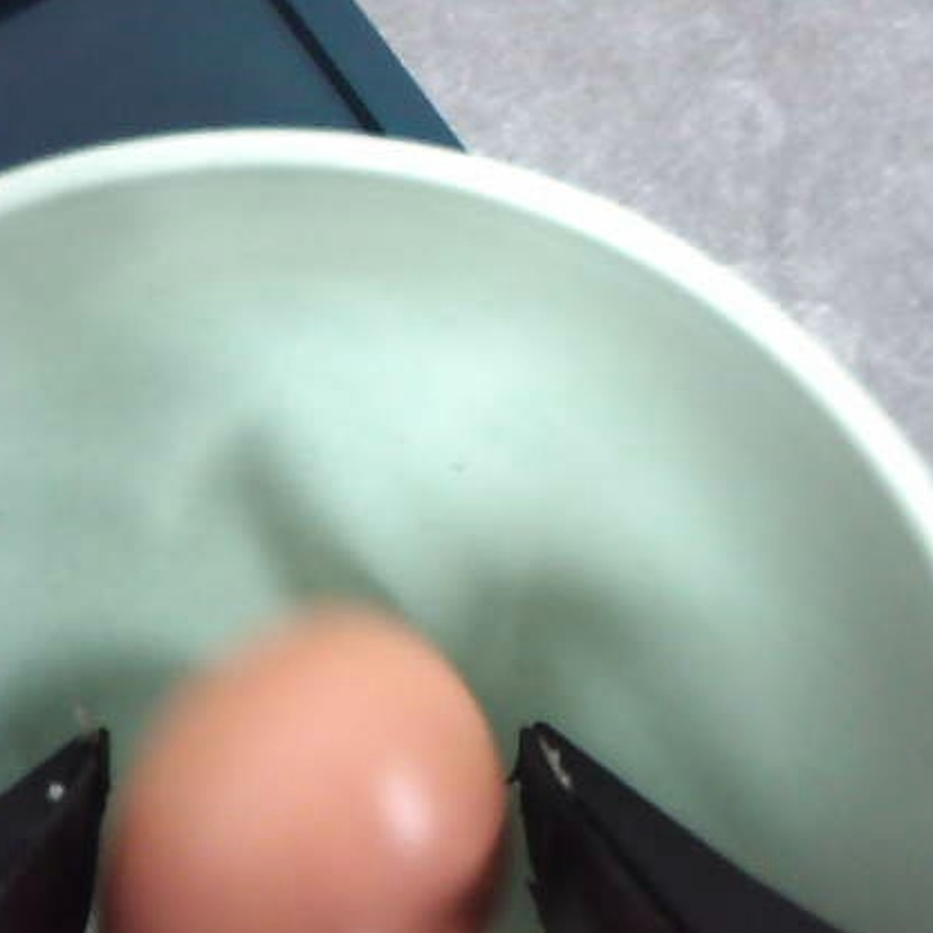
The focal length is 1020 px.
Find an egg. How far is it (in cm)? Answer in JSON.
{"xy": [303, 864], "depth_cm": 9.4}
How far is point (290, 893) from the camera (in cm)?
9.3
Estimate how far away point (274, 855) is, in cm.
9.4
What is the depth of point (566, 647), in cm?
13.9
